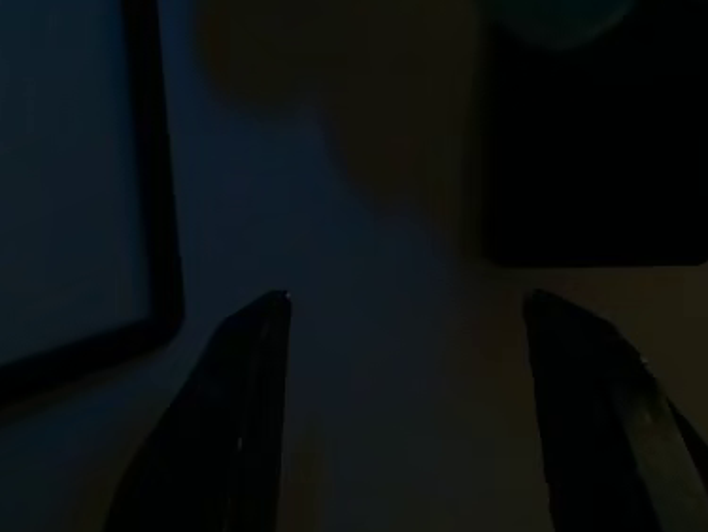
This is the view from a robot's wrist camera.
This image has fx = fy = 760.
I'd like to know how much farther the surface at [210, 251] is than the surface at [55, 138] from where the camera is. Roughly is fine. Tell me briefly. Estimated 3 cm.
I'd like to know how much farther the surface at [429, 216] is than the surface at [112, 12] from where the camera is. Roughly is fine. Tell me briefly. Estimated 7 cm.
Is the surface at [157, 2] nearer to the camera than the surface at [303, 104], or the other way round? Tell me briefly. The surface at [157, 2], by the look of it.
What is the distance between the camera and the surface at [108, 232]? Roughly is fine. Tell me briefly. The surface at [108, 232] sits about 15 cm away.
